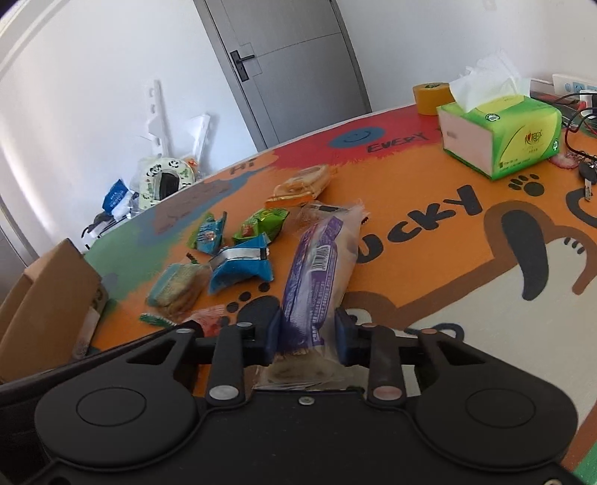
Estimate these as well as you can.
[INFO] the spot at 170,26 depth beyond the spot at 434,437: 119.2 cm.
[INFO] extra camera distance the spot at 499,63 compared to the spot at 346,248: 5.9 cm.
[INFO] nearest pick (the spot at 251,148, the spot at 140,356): The spot at 140,356.
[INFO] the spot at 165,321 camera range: 21.3 cm.
